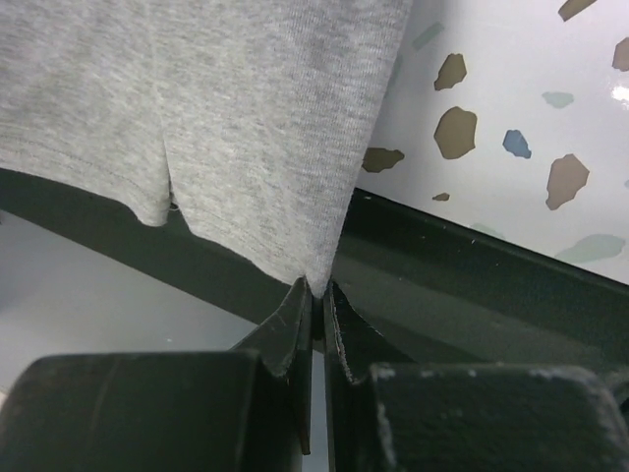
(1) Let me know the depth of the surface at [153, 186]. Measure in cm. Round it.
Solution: 18 cm
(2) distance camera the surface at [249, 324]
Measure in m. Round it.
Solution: 0.24 m
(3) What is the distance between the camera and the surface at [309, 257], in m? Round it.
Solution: 0.15 m
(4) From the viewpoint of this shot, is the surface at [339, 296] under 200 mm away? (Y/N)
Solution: Y
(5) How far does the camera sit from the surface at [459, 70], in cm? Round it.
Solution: 13 cm
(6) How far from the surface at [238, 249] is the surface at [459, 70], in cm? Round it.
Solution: 11 cm
